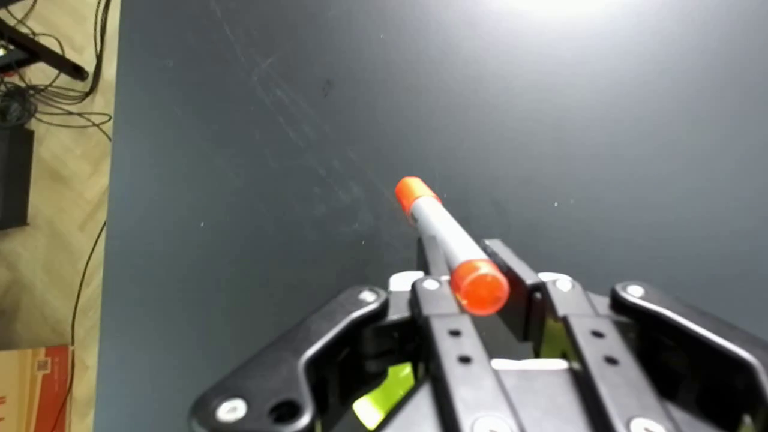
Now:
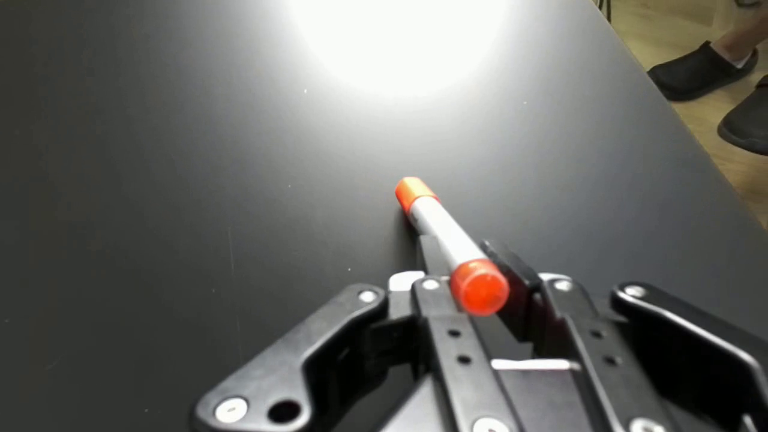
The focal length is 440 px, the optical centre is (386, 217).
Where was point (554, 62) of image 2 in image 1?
out of view
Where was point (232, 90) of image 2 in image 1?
out of view
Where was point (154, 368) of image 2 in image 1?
[384, 17]
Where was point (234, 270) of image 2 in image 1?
out of view
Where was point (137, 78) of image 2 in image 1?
out of view
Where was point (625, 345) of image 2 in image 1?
on the gripper
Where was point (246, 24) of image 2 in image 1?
out of view
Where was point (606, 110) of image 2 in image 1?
out of view
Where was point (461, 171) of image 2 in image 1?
out of view
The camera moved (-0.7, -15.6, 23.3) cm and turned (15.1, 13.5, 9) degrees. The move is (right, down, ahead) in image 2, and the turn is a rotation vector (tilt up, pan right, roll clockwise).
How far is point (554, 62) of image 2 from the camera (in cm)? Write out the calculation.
Same point in image 1: out of view, so can't triangulate
Depth by eye ≈ 30.7 cm
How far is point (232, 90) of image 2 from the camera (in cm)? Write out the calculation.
Same point in image 1: out of view, so can't triangulate
Depth by eye ≈ 32.0 cm
